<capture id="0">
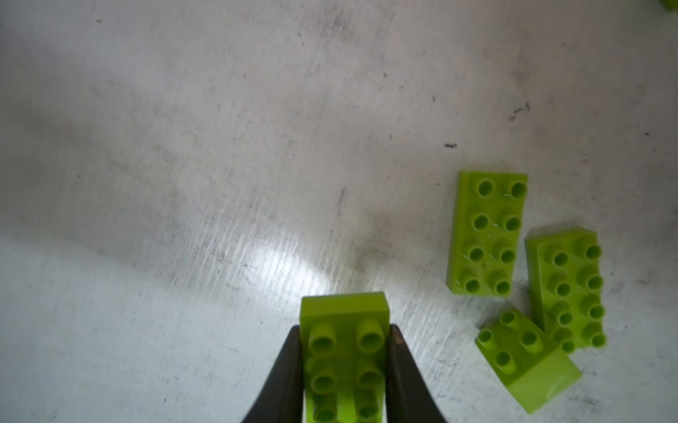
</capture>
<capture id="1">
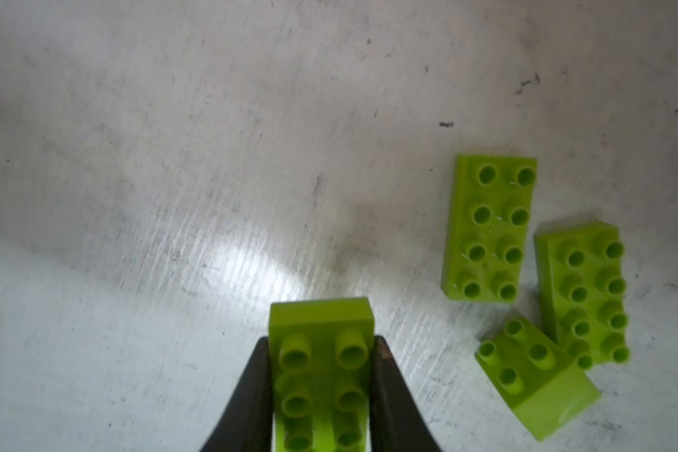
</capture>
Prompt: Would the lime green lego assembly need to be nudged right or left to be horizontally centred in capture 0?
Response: Left

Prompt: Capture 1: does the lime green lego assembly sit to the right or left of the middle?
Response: Right

